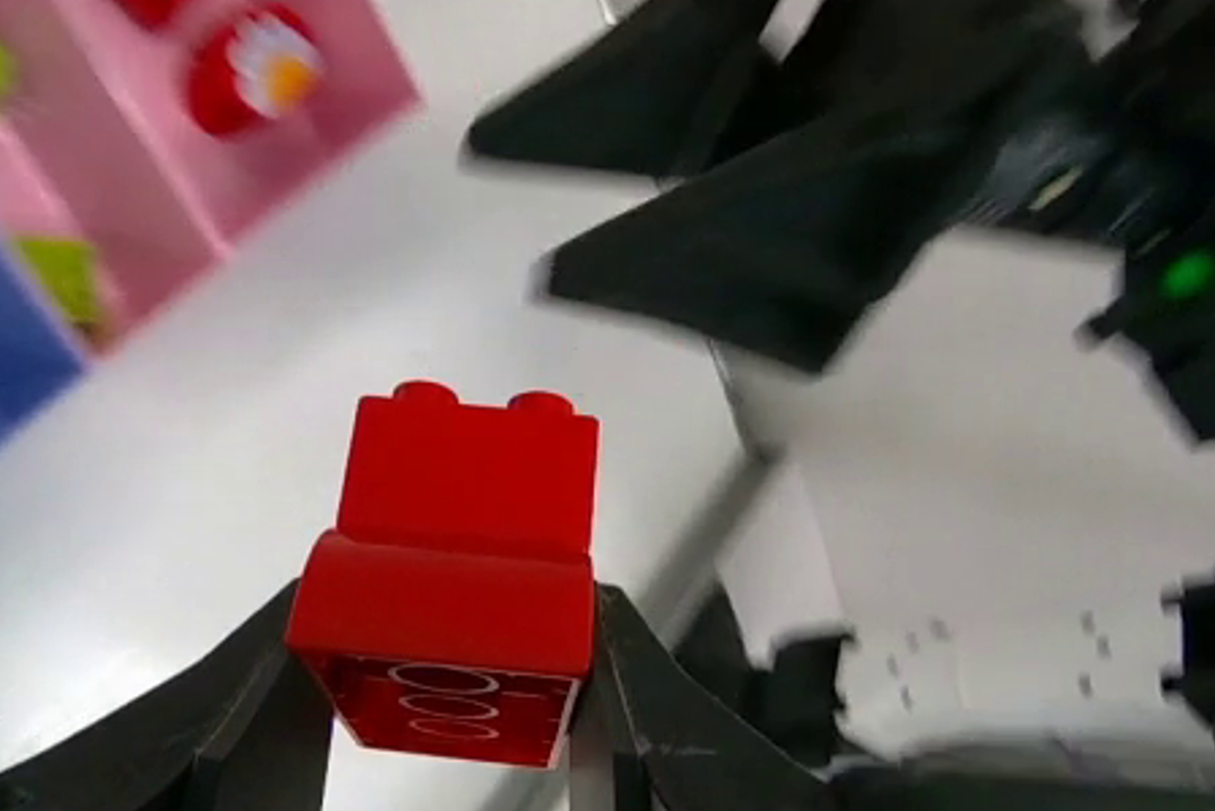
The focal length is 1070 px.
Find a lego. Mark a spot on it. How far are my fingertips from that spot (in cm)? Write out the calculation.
Where the fingertips would meet: at (431, 609), depth ≈ 14.9 cm
Lego: at (440, 622), depth ≈ 11.3 cm
Ahead = object depth - fingertip depth = 11.3 - 14.9 = -3.6 cm
Right of the fingertips ≈ 0.2 cm
Down from the fingertips ≈ -0.3 cm
Straight-line distance = sqrt(ahead^2 + right^2 + down^2) = sqrt((-3.6)^2 + 0.2^2 + (-0.3)^2) = 3.6 cm
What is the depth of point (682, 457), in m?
0.822
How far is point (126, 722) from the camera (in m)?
0.093
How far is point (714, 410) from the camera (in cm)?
86.9
